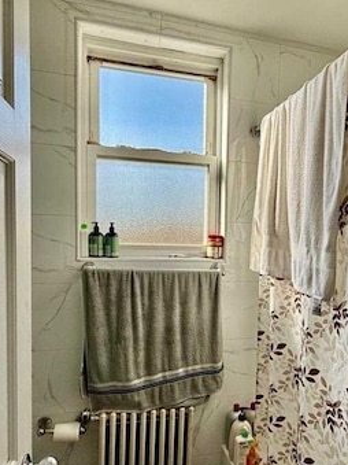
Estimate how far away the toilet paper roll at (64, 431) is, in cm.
147.9
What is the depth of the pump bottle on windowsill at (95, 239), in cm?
161.8
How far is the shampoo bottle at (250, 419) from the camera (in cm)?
183.4
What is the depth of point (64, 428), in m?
1.539
